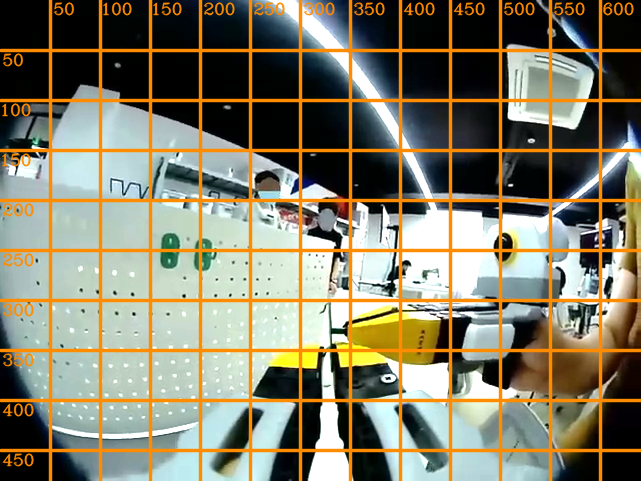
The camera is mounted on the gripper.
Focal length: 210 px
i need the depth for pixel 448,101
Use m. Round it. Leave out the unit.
1.7

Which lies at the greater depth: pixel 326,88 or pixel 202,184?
pixel 202,184

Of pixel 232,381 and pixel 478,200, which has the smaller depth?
pixel 232,381

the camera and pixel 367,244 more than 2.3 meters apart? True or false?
True.

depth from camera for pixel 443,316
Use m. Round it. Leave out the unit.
0.1

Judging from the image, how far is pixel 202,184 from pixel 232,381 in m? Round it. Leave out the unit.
2.8

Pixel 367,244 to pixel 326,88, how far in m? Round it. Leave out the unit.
4.1

